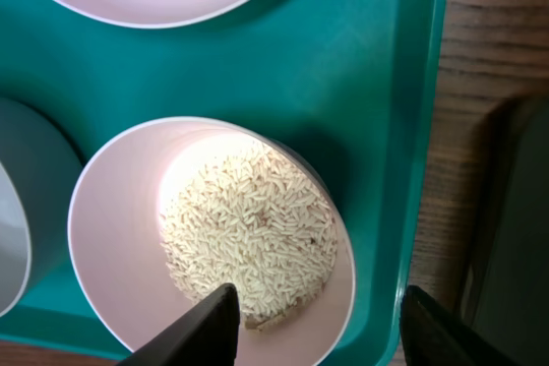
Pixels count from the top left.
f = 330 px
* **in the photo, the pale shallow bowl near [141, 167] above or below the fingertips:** above
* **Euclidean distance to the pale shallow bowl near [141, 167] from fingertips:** 100 mm
